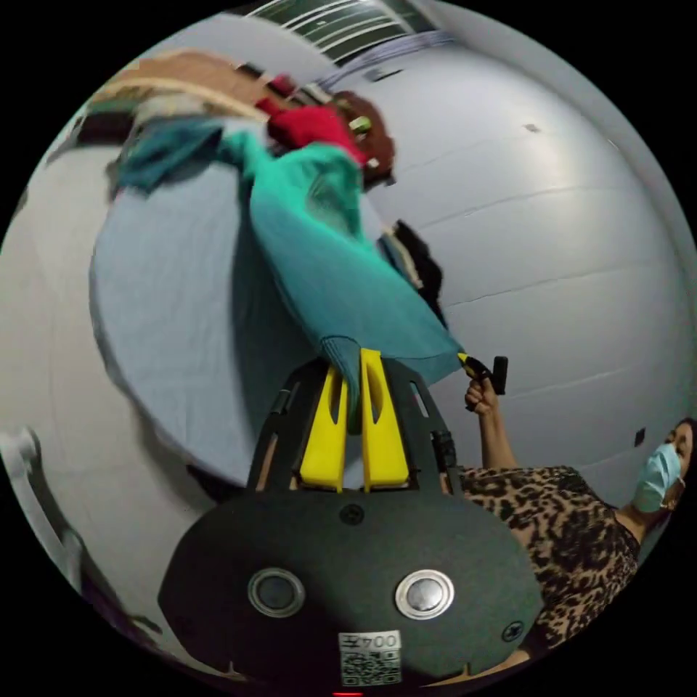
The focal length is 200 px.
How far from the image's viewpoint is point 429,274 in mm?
872

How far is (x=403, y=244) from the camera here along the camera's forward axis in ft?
2.887

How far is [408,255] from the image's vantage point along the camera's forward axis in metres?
0.872
